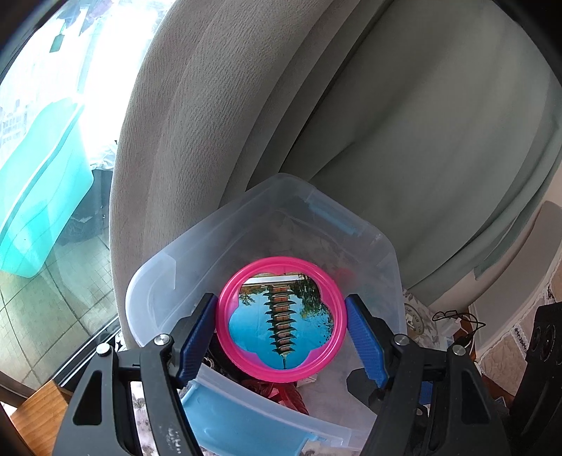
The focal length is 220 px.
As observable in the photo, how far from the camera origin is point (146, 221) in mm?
155

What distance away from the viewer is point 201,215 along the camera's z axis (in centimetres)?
17.0

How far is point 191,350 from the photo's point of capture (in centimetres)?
7.2

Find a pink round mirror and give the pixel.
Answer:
(281, 319)

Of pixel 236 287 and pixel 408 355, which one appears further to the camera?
pixel 236 287

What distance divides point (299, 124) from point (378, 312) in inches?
14.00

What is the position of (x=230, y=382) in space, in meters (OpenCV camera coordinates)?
(-0.024, 0.068, 0.086)

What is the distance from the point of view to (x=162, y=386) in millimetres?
49

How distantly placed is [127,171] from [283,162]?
1.226 ft

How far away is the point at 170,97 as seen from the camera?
10.2cm

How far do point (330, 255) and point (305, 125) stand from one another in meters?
0.275

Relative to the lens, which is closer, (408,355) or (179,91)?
(408,355)

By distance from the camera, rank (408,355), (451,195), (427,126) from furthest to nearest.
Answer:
(451,195)
(427,126)
(408,355)

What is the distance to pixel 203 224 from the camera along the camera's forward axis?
162 mm

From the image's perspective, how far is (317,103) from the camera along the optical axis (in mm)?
374

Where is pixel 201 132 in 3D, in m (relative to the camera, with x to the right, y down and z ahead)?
(-0.051, -0.070, 0.119)

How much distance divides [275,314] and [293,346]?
0.064 ft

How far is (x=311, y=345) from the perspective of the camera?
10.2 cm
